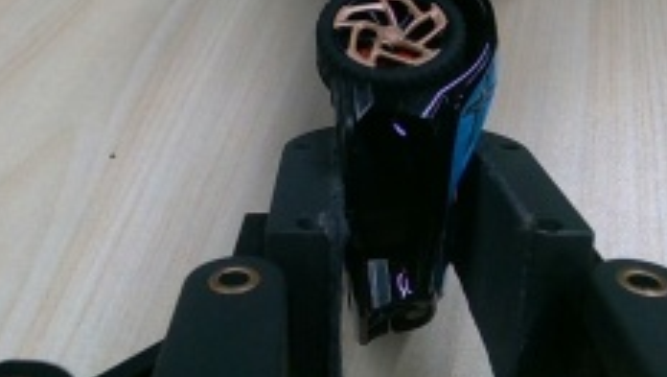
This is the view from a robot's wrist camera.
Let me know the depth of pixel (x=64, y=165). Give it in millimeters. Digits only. 161
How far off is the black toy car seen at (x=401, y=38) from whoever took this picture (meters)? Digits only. 0.073
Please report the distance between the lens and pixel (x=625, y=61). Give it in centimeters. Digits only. 16.8
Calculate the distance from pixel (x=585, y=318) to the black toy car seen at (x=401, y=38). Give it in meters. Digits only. 0.038
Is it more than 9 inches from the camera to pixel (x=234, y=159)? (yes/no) No
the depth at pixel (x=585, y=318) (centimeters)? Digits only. 7.1
